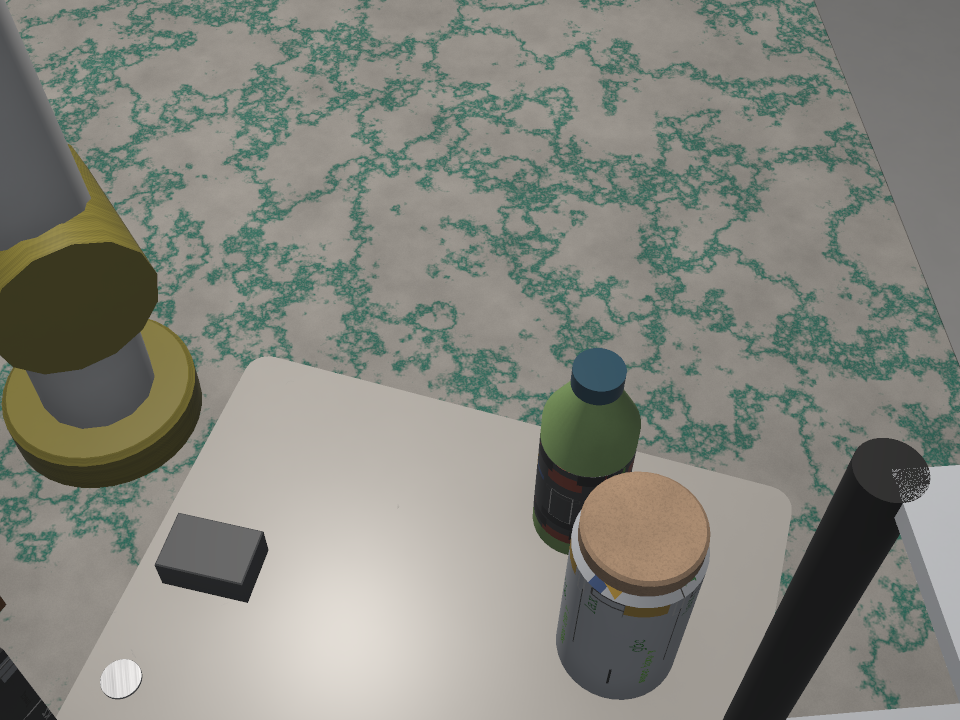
<question>Please tell me the depth of the block at 212,557 as seen from the camera. [cm]</question>
<answer>The camera is separated from the block at 212,557 by 71.2 centimetres.</answer>
<question>Give me the direct distance from the jar at 631,583 to the surface at 686,643. [cm]</question>
<answer>The real-world distance between the jar at 631,583 and the surface at 686,643 is approximately 16.0 centimetres.</answer>
<question>For this photo, is the jar at 631,583 or the coin at 121,679 closer to the camera?</question>
<answer>Between the jar at 631,583 and the coin at 121,679, the one closer to the camera is the jar.</answer>
<question>Can you tell me which is farther away, the surface at 953,364 or the bottle at 582,442?</question>
<answer>Checking the surface at 953,364 against the bottle at 582,442, the farther from the camera turns out to be the surface at 953,364.</answer>
<question>Give the 3D distance separating the bottle at 582,442 and the coin at 121,679. [cm]</question>
<answer>The real-world distance between the bottle at 582,442 and the coin at 121,679 is approximately 30.9 centimetres.</answer>
<question>Q: distance between the surface at 100,19 and the surface at 298,89 (cm)?</question>
<answer>The distance from the surface at 100,19 to the surface at 298,89 is 21.8 centimetres.</answer>
<question>Give the depth of the surface at 60,350 relative to the camera. [cm]</question>
<answer>Measured from the camera, the surface at 60,350 is 66.9 centimetres away.</answer>
<question>quick q: the surface at 100,19 farther from cam than the surface at 686,643? Write 1 for yes and 0 for no.</question>
<answer>1</answer>
